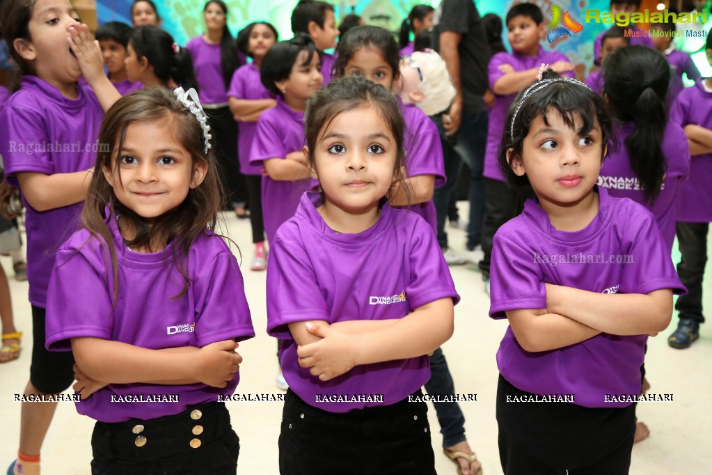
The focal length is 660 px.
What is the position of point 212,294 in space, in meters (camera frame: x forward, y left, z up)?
(1.31, 0.28, -0.11)

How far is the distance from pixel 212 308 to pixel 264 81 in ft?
4.45

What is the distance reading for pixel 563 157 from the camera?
134cm

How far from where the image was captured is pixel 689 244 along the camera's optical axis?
2.88 metres

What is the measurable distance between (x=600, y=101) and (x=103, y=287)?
1084 millimetres

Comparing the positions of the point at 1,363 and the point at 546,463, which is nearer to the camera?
the point at 546,463

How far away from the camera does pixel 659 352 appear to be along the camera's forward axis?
9.30 ft

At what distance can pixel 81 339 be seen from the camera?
125cm

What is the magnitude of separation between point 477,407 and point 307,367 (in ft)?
4.20

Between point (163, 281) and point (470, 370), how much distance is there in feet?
5.49

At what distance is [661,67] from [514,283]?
979mm

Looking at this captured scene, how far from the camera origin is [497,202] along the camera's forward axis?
3.60m

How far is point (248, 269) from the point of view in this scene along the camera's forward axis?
408 cm

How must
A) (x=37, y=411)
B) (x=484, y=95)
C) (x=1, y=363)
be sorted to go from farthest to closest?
(x=484, y=95), (x=1, y=363), (x=37, y=411)

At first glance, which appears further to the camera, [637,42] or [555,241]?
[637,42]

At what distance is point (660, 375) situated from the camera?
2629mm

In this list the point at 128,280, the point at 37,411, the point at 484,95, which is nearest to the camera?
the point at 128,280

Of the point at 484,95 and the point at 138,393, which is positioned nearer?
the point at 138,393

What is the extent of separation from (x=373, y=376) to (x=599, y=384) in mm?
466

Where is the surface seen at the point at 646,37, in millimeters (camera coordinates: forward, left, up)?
(3840, -1677, 1156)

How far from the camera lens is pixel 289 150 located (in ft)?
7.79

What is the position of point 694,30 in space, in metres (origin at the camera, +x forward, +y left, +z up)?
(3.55, -1.81, 1.10)

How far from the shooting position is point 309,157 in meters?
1.46
